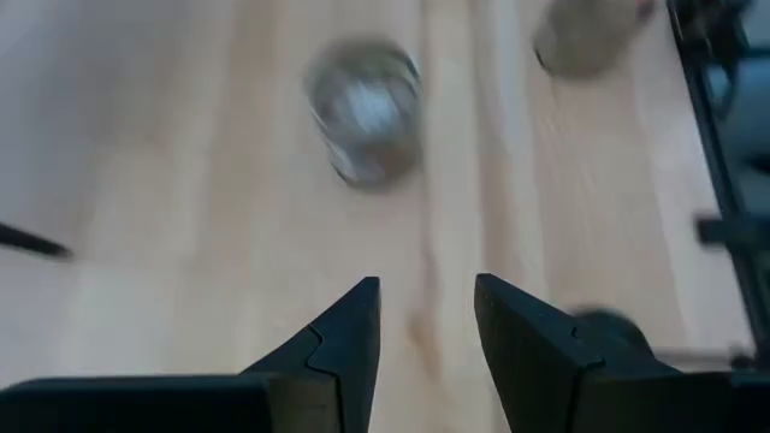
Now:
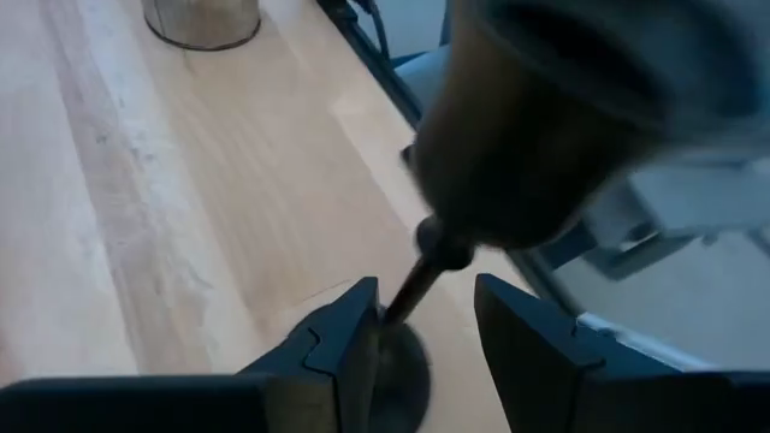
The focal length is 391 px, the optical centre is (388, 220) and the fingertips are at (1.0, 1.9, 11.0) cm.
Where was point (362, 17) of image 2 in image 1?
[716, 74]
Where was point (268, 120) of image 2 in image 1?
[596, 155]
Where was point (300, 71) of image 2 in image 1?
[635, 115]
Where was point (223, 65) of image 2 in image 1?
[578, 97]
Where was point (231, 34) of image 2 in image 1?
[592, 70]
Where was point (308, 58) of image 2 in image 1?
[646, 105]
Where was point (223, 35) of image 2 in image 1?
[586, 70]
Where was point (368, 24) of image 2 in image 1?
[719, 80]
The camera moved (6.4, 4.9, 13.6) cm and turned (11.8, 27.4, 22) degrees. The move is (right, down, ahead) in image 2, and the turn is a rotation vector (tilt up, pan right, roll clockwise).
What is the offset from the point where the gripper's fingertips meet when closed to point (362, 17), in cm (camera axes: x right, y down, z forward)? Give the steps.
Match in image 1: (716, 74)
Lens distortion: small
Corrected for the turn = (716, 74) rotated by (-11.8, -27.4, -22) degrees = (426, 125)
Shift in y = 125 - 17 = 108 px
Pixels from centre = 125 - 220 = -95 px
Depth = (focal length * move down - pixels from centre * move ahead) / shift = (391 * 4.9 - (-95) * 13.6) / 108 = (1915.9 - (-1292)) / 108 = 3207.9 / 108 = 29.7 cm
Right of the camera: about -2.0 cm
Down from the camera: about -15.6 cm
From the fingertips = (right, down, depth) - fingertips = (-2.0, -15.6, 29.7) - (1.0, 1.9, 11.0) = (-3.0, -17.5, 18.7) cm
Between the fingers? no
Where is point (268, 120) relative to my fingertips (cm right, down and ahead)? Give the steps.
Match in image 1: (596, 155)
Lens distortion: small
Corrected for the turn = (596, 155) rotated by (-11.8, -27.4, -22) degrees = (375, 208)
Shift in x = 375 - 268 = 107 px
Pixels from centre = 375 - 388 = -13 px
Depth = (focal length * move right - pixels from centre * move ahead) / shift = (391 * 6.4 - (-13) * 13.6) / 107 = (2502.4 - (-176.8)) / 107 = 2679.2 / 107 = 25.0 cm
Right of the camera = (x - centre x) * depth / focal length = (268 - 388) * 25.0 / 391 = -7.7 cm
Down from the camera = (y - centre y) * depth / focal length = (120 - 220) * 25.0 / 391 = -6.4 cm
From the fingertips = (right, down, depth) - fingertips = (-7.7, -6.4, 25.0) - (1.0, 1.9, 11.0) = (-8.7, -8.3, 14.0) cm
Between the fingers? no
